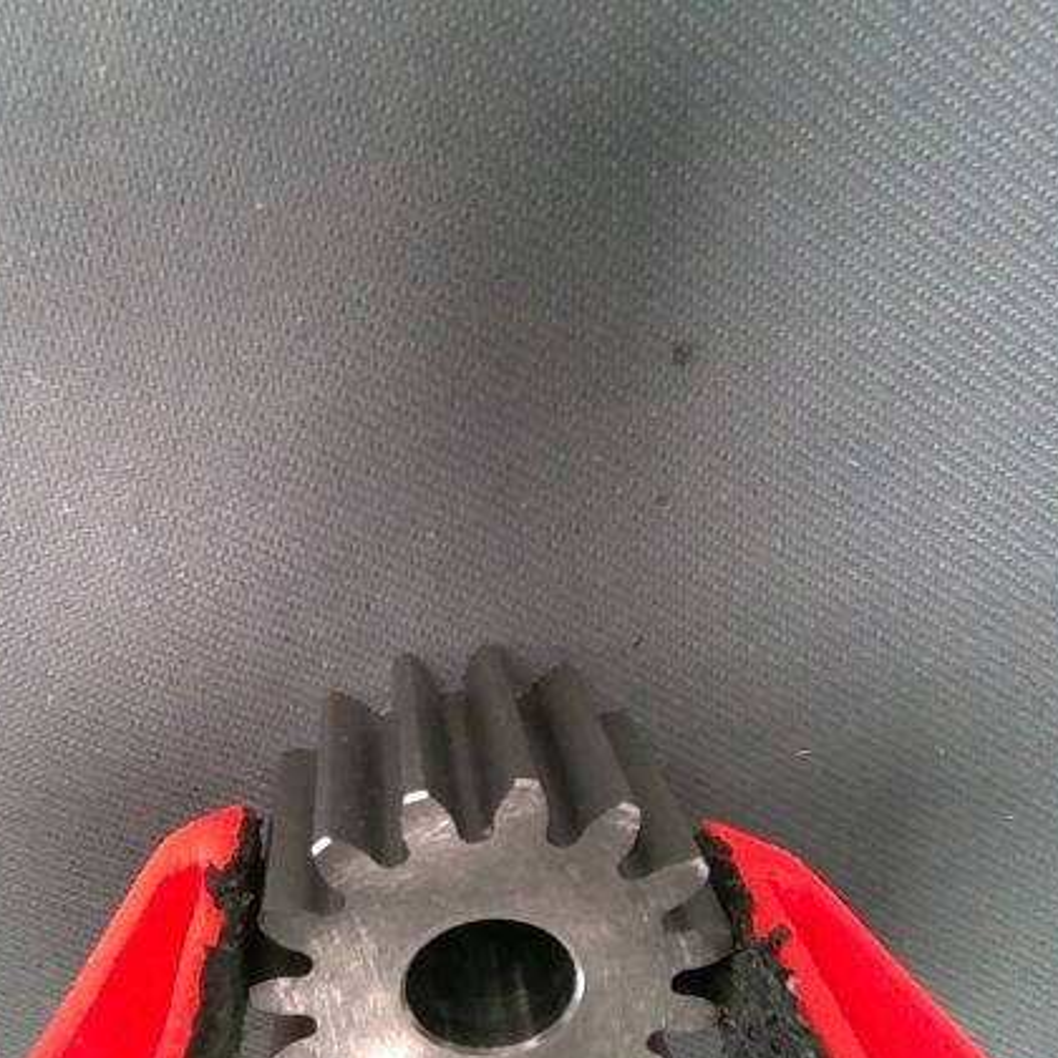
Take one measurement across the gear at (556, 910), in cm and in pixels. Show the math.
Physical size ≈ 3.8 cm
Endpoints: (267, 878), (725, 929)
Size in pixels = √((725 − 267)² + (929 − 878)²) = 461 px
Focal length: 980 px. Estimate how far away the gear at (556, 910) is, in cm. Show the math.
Depth = focal length × physical size / size in pixels = 980 × 3.8 / 461 = 8.1 cm
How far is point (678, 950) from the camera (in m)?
0.082
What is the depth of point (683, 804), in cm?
10.4
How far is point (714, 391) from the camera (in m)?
0.086
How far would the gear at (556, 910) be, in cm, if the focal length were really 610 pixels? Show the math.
Depth = focal length × physical size / size in pixels = 610 × 3.8 / 461 = 5.0 cm
